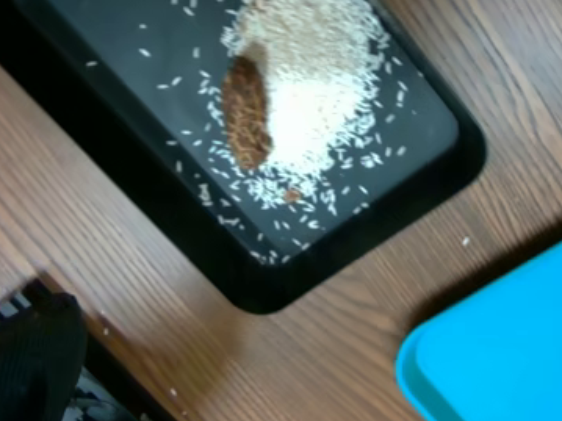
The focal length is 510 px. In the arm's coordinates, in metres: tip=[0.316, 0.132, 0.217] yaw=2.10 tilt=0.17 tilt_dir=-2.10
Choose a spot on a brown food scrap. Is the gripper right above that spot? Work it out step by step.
Brown food scrap: at (244, 99)
Going straight down, the gripper lands at: (358, 88)
Offset right in the image: about -0.063 m
Offset up in the image: about -0.003 m
Image right, in the arm's axes = (cos(yaw), sin(yaw)) = (cos(2.10), sin(2.10)) = (-0.505, 0.863)
Image up, in the arm's axes = (-sin(yaw), cos(yaw)) = (-0.863, -0.505)
Move = offset right * image right + offset up * image up = -0.063 * (-0.505, 0.863) + (-0.003) * (-0.863, -0.505) = (0.034, -0.053) m
New position = tip + move = (0.316, 0.132) + (0.034, -0.053) = (0.350, 0.079) m
Distance to move = sqrt(0.034^2 + (-0.053)^2) = 0.063 m
Lined up (within 0.02 m)? 0.063 >= 0.02, so no
